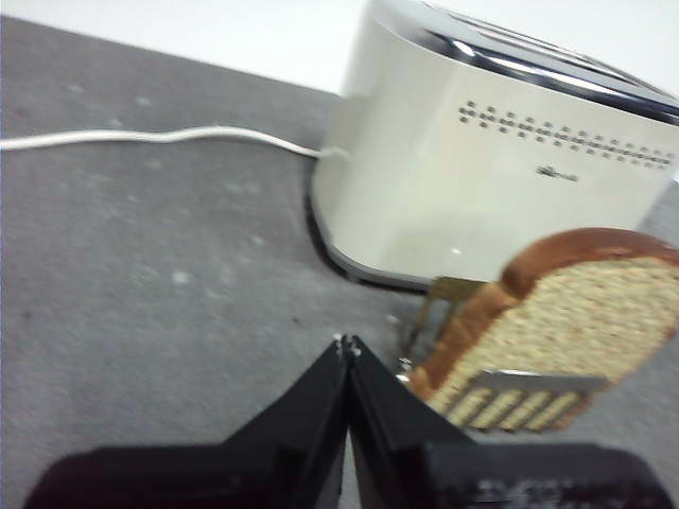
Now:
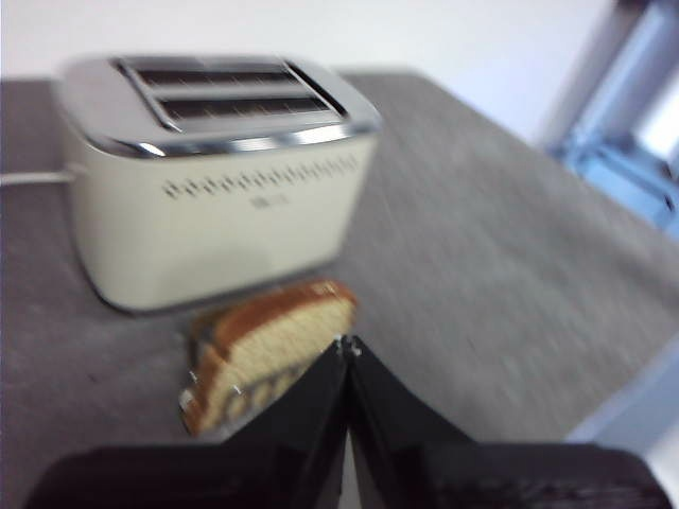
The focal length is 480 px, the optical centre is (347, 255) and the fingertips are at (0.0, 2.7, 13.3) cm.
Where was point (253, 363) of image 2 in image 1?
[537, 327]
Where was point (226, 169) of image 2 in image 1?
[531, 107]
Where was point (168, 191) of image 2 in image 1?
[462, 111]
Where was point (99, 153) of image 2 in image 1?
[407, 44]
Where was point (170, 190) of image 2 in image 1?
[464, 110]
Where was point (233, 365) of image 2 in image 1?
[520, 315]
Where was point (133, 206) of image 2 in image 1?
[415, 120]
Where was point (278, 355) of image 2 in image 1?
[567, 334]
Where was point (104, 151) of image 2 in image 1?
[414, 42]
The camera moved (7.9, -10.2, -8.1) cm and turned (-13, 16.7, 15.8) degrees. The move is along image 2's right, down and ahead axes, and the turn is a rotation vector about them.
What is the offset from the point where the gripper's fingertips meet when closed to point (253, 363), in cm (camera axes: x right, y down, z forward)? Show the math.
In image 1: (537, 327)
Lens distortion: small
Corrected for the turn = (537, 327) rotated by (13, -16.7, -15.8) degrees = (386, 185)
Disparity in y = 185 - 363 = -178 px
Pixels from centre = 185 - 255 = -70 px
Depth = (focal length · move down - pixels from centre · move ahead) / disparity = (480 · (-10.2) - (-70) · (-8.1)) / (-178) = (-4896 - 567) / (-178) = -5463 / (-178) = 30.7 cm
Right of the camera = (x - centre x) · depth / focal length = (253 - 347) · 30.7 / 480 = -6.0 cm
Down from the camera = (y - centre y) · depth / focal length = (363 - 255) · 30.7 / 480 = 6.9 cm
From the fingertips = (right, down, depth) - fingertips = (-6.0, 6.9, 30.7) - (0.0, 2.7, 13.3) = (-6.0, 4.2, 17.4) cm
If I closed now, would that point be between the fingertips? no
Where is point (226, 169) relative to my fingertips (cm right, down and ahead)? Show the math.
In image 1: (531, 107)
Lens distortion: small
Corrected for the turn = (531, 107) rotated by (13, -16.7, -15.8) degrees = (331, -40)
Disparity in y = -40 - 169 = -209 px
Pixels from centre = -40 - 255 = -295 px
Depth = (focal length · move down - pixels from centre · move ahead) / disparity = (480 · (-10.2) - (-295) · (-8.1)) / (-209) = (-4896 - 2389.5) / (-209) = -7285.5 / (-209) = 34.9 cm
Right of the camera = (x - centre x) · depth / focal length = (226 - 347) · 34.9 / 480 = -8.8 cm
Down from the camera = (y - centre y) · depth / focal length = (169 - 255) · 34.9 / 480 = -6.3 cm
From the fingertips = (right, down, depth) - fingertips = (-8.8, -6.3, 34.9) - (0.0, 2.7, 13.3) = (-8.8, -9.0, 21.6) cm
If I closed now, would that point be between the fingertips? no
